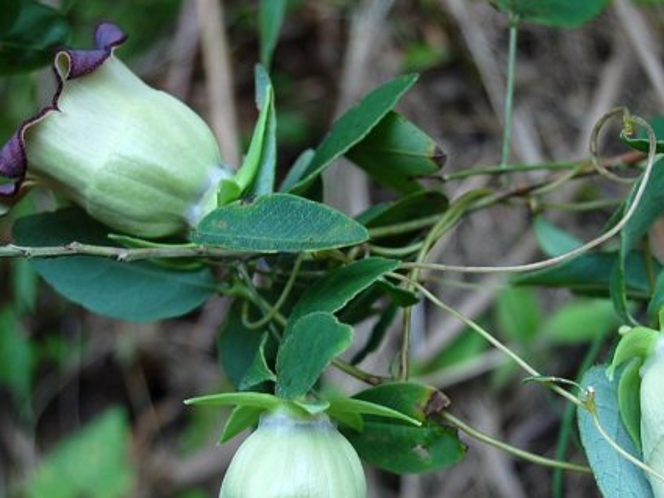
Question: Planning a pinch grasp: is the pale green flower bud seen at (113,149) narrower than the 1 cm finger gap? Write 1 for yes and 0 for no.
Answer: 0

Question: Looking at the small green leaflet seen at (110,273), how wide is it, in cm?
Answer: ~1.4 cm

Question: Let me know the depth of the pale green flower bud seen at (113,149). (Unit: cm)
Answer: ~26.0 cm

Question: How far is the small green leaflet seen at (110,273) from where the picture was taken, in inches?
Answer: ~11.4 in

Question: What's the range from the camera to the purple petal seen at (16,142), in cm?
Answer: ~25.6 cm

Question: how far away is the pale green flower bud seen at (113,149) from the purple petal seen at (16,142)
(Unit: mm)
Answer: ~14 mm

